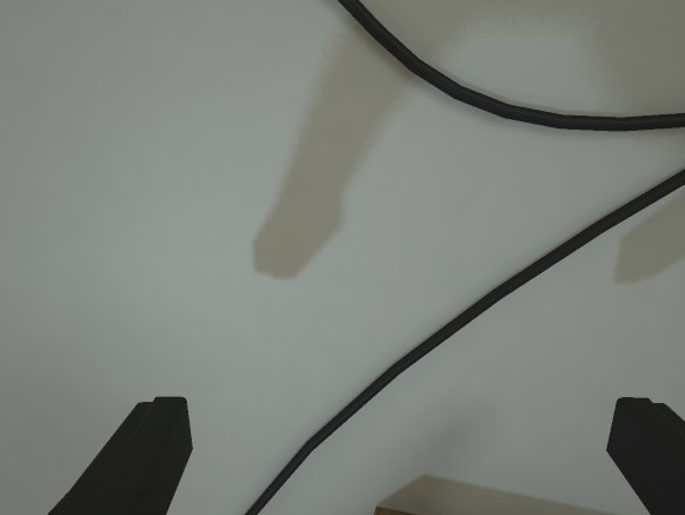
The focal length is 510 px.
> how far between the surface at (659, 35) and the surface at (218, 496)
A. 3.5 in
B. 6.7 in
B
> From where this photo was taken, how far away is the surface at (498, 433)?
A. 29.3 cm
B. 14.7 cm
B
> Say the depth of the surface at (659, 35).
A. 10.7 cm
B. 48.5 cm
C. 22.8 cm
A
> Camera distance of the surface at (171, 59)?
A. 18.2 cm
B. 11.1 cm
B
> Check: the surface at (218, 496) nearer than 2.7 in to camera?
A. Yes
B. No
B
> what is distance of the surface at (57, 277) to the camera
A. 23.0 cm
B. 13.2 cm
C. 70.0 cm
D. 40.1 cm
B
